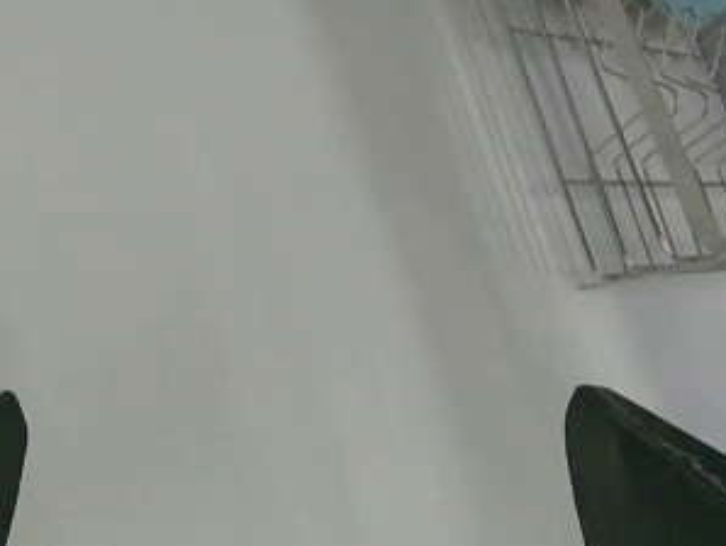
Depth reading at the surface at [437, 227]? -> The camera sees the surface at [437, 227] at a depth of 54.5 cm.
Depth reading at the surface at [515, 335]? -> The camera sees the surface at [515, 335] at a depth of 55.0 cm.
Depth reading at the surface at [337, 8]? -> The camera sees the surface at [337, 8] at a depth of 56.8 cm.
